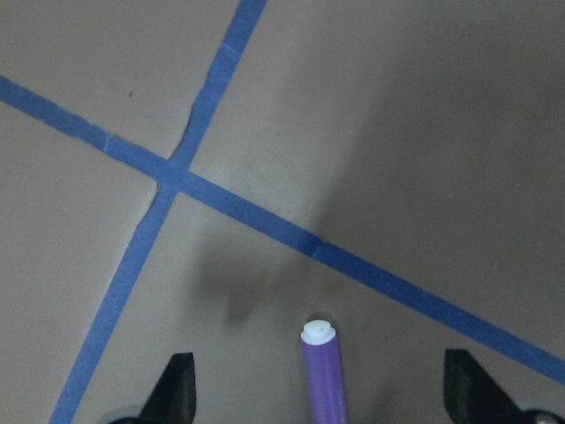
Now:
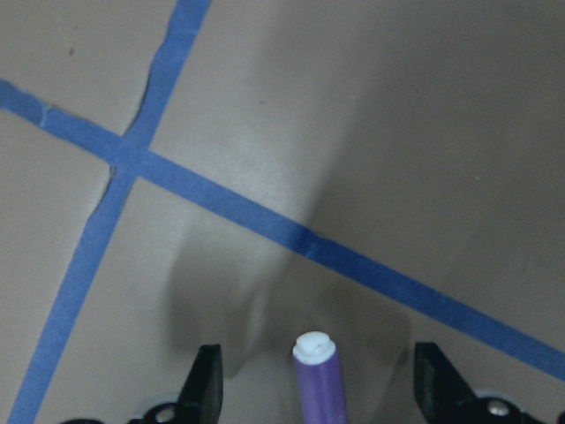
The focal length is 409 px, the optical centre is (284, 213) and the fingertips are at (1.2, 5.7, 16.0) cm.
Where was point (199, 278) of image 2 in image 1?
[225, 274]
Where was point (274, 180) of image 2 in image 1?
[287, 196]
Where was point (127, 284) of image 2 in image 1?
[167, 279]
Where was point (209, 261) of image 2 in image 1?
[234, 260]
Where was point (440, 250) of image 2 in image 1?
[421, 254]
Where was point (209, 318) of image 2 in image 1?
[233, 306]
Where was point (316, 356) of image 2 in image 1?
[319, 338]
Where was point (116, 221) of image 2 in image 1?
[159, 227]
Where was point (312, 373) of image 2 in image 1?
[316, 352]
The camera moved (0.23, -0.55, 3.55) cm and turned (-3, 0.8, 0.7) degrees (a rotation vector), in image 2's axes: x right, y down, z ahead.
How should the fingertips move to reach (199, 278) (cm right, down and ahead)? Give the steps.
Match in image 1: (225, 274)
Lens distortion: small
Corrected for the turn = (225, 274) rotated by (3, -0.8, -0.7) degrees = (220, 253)
Shift in y = 253 - 278 = -25 px
Pixels from centre = 253 - 213 = 40 px
Depth = (focal length · move down - pixels from centre · move ahead) / shift = (409 · (-0.55) - 40 · 3.55) / (-25) = (-224.95 - 142) / (-25) = -366.95 / (-25) = 14.7 cm
Right of the camera = (x - centre x) · depth / focal length = (199 - 284) · 14.7 / 409 = -3.1 cm
Down from the camera = (y - centre y) · depth / focal length = (278 - 213) · 14.7 / 409 = 2.3 cm
From the fingertips = (right, down, depth) - fingertips = (-3.1, 2.3, 14.7) - (1.2, 5.7, 16.0) = (-4.3, -3.4, -1.3) cm
Between the fingers? no
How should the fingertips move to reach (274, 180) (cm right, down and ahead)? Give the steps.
Match in image 1: (287, 196)
Lens distortion: small
Corrected for the turn = (287, 196) rotated by (3, -0.8, -0.7) degrees = (281, 174)
Shift in x = 281 - 274 = 7 px, too small to triangulate
Estimated depth ≈ 14.2 cm
Right of the camera = (x - centre x) · depth / focal length = (274 - 284) · 14.2 / 409 = -0.3 cm
Down from the camera = (y - centre y) · depth / focal length = (180 - 213) · 14.2 / 409 = -1.1 cm
From the fingertips = (right, down, depth) - fingertips = (-0.3, -1.1, 14.2) - (1.2, 5.7, 16.0) = (-1.5, -6.8, -1.8) cm
Between the fingers? no
